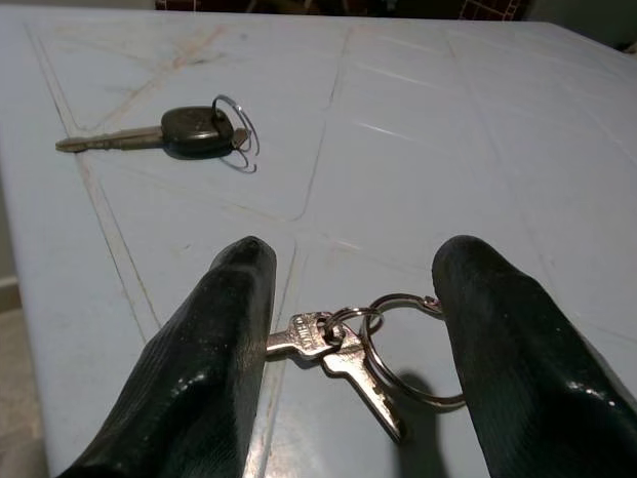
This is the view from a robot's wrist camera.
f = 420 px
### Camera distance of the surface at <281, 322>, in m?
0.133 m

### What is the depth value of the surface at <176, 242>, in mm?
151 mm

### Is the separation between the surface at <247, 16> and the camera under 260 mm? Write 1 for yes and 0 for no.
0

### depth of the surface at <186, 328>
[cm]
6.5 cm

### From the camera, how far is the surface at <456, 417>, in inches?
4.8 in

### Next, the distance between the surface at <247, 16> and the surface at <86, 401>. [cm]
36.8 cm

